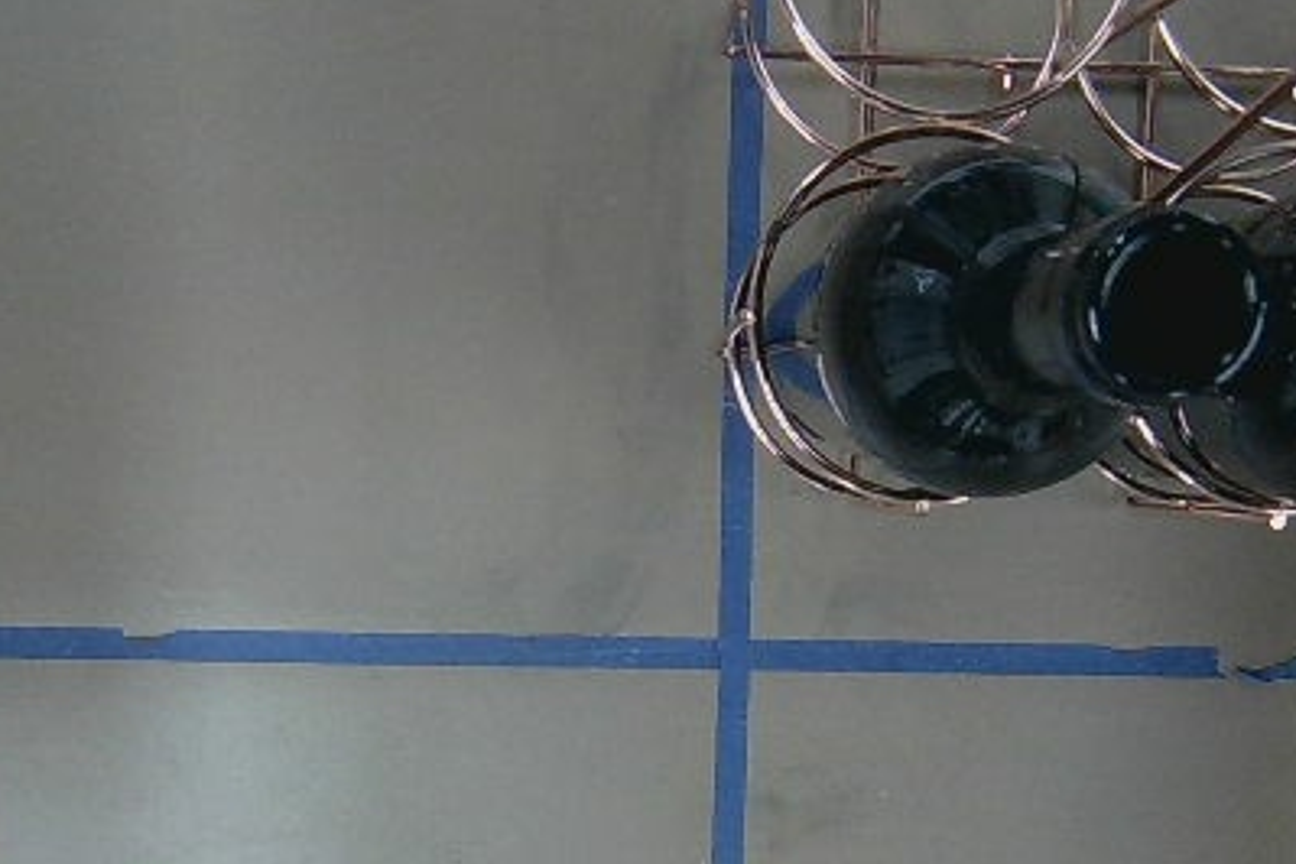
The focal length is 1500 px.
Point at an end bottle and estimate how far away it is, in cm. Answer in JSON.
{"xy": [985, 319], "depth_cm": 27.1}
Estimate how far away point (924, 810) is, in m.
0.477
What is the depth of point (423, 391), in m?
0.460
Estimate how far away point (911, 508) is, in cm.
46.0
